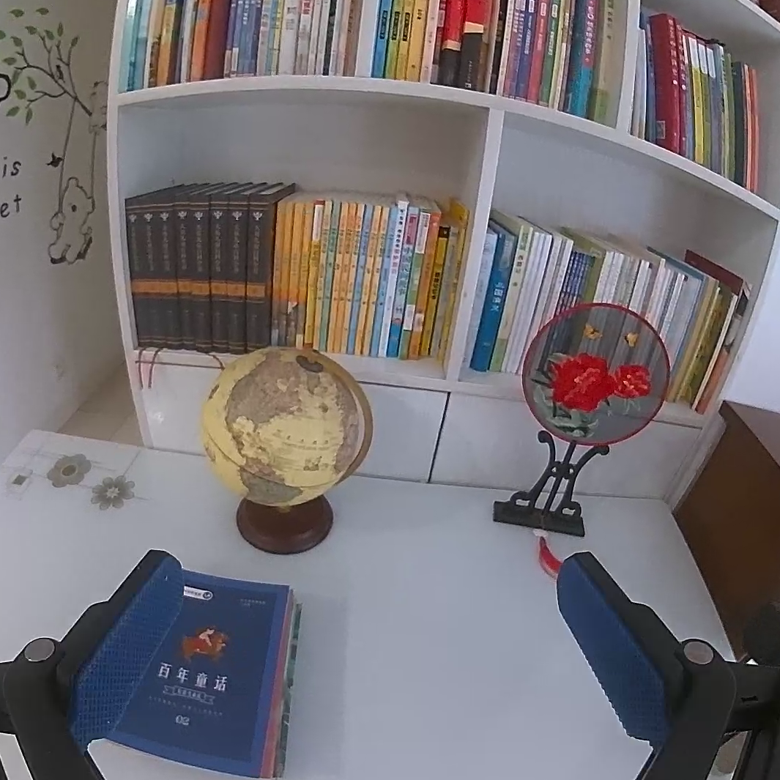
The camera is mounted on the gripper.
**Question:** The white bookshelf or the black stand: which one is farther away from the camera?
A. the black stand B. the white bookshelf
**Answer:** A

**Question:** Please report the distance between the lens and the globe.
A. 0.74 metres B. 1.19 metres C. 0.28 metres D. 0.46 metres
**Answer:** D

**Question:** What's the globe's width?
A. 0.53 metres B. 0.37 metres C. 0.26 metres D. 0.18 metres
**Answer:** D

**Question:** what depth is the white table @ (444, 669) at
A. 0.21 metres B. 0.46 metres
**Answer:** B

